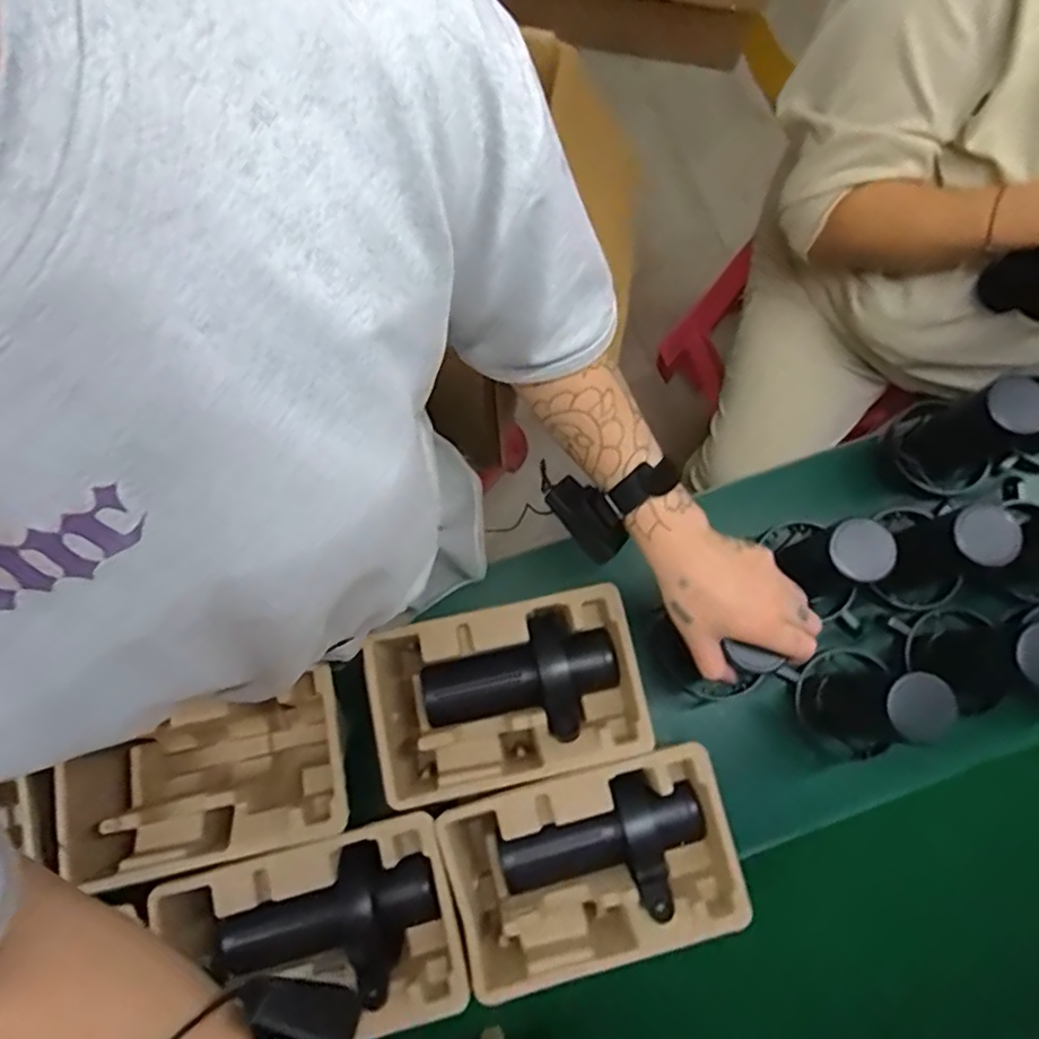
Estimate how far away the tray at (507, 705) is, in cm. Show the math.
Edge pixels: (372, 729), (638, 668)
Real size: about 25.3 cm
Apparent size = sqrt((638 - 372)^2 + (729 - 668)^2) = 273 px
Focal length: about 640 px
Distance = focal length * real size / apparent size = 640 * 25.3 / 273 = 59.3 cm
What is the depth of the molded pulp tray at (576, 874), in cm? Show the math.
Edge pixels: (458, 912), (731, 834)
Real size: about 24.6 cm
Apparent size = sqrt((731 - 458)^2 + (912 - 834)^2) = 284 px
Distance = focal length * real size / apparent size = 640 * 24.6 / 284 = 55.4 cm
